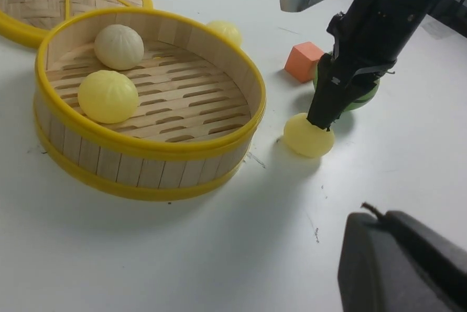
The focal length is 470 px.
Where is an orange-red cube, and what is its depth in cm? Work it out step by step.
Position in the image: (303, 62)
Edges: (295, 78), (311, 43)
Span in pixels = sqrt((311 - 295)^2 + (78 - 43)^2) = 38 px
True span ≈ 5.2 cm
Depth = focal length * true span / span in pixels = 470 * 5.2 / 38 = 64.3 cm
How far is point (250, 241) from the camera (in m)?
0.42
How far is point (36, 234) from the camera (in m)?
0.38
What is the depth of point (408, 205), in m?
0.51
